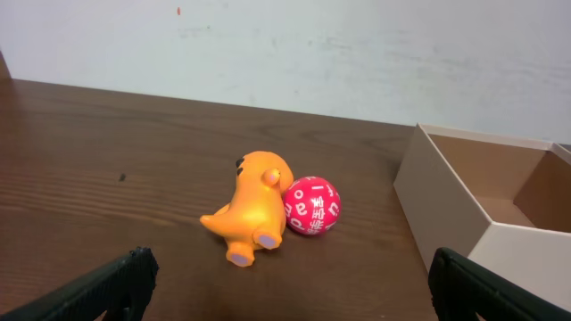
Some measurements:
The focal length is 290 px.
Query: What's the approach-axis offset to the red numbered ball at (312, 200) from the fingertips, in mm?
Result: The remaining forward travel before the fingers are even with the red numbered ball at (312, 200) is 174 millimeters.
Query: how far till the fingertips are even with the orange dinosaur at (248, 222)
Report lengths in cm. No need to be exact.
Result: The fingertips would draw level with the orange dinosaur at (248, 222) after a forward move of 13 centimeters.
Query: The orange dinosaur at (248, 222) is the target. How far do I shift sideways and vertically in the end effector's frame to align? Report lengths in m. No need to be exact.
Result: To center the orange dinosaur at (248, 222) on the tool axis, the gripper moves 0.03 meters left and 0.09 meters down.
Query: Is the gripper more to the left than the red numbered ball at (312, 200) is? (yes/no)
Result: yes
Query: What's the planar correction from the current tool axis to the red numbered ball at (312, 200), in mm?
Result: The in-plane displacement from the gripper axis to the red numbered ball at (312, 200) amounts to 25 millimeters right and 91 millimeters down.
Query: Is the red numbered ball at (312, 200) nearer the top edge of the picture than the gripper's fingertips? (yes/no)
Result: Yes.
